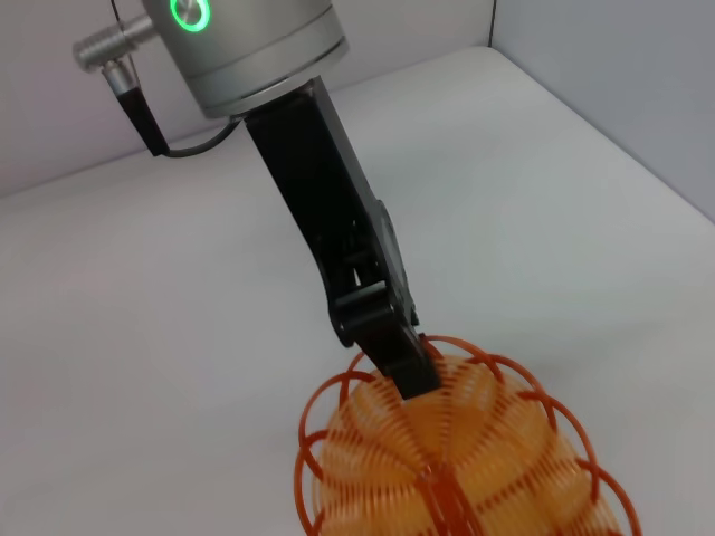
How much further from the camera does the spot at column 495, row 141 appear to be than the spot at column 31, row 360? 0.105 metres
From where the camera stands, is the spot at column 358, row 66 or the spot at column 644, row 252 closer? the spot at column 644, row 252
Is the gap between the camera and the spot at column 351, row 269 smaller than 0.1 metres? no
